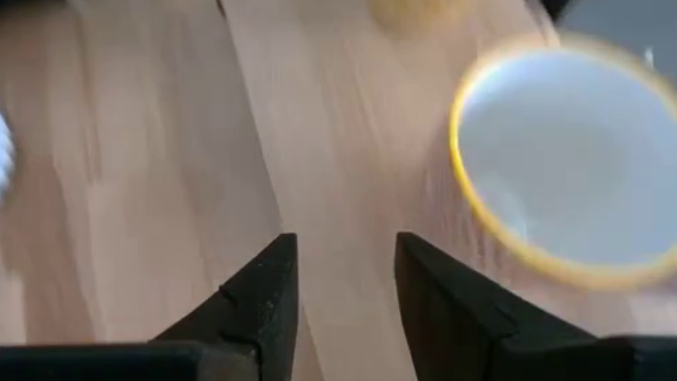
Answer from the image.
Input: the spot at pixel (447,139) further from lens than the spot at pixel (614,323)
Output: no
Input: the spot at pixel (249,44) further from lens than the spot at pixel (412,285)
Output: yes
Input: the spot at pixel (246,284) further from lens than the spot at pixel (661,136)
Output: no
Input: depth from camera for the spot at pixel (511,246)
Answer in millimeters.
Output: 135mm
